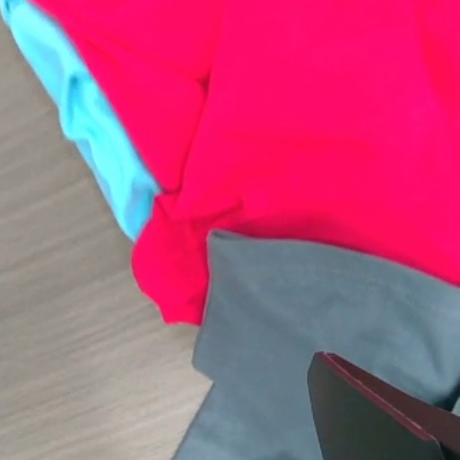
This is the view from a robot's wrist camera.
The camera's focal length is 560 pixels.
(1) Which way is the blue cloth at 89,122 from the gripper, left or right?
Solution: left
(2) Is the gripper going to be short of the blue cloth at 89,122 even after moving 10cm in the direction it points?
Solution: yes
